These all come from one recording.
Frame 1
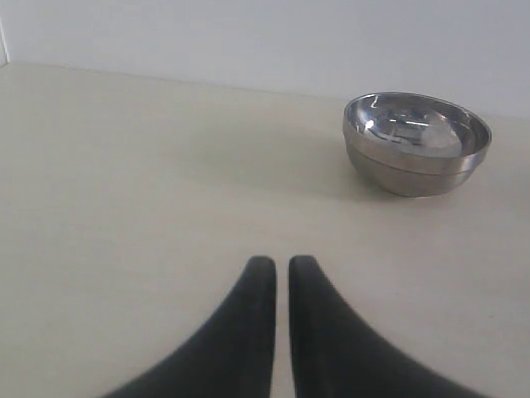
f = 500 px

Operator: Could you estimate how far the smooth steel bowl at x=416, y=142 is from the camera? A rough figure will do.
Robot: ~50 cm.
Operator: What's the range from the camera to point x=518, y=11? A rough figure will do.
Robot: ~56 cm.
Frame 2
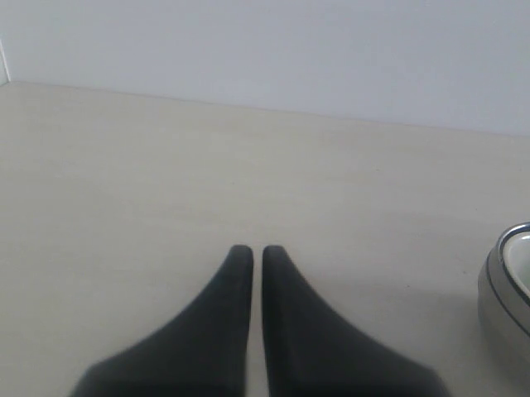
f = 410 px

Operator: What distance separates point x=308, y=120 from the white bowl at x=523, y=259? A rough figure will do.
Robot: ~39 cm.
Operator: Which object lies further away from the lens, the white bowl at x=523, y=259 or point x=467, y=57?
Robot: Point x=467, y=57.
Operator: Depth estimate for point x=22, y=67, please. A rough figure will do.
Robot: ~68 cm.
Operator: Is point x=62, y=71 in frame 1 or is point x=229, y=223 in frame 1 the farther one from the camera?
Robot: Point x=62, y=71 in frame 1.
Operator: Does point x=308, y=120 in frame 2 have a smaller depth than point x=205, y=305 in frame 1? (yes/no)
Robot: No.
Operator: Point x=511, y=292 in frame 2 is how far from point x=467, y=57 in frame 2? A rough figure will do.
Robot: ~43 cm.
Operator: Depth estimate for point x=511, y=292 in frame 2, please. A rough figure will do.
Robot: ~28 cm.
